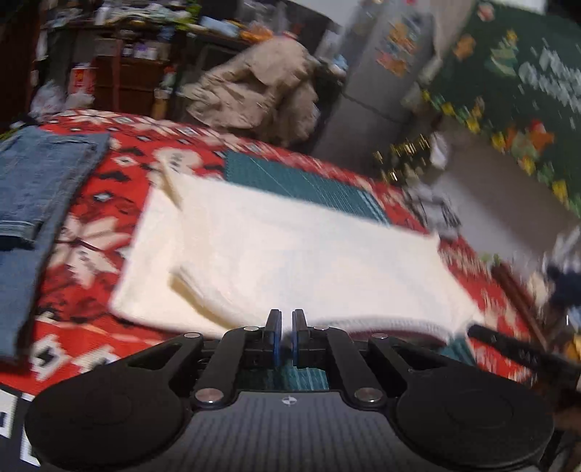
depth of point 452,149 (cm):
125.1
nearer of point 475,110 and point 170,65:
point 475,110
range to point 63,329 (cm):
12.4
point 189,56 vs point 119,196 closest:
point 119,196
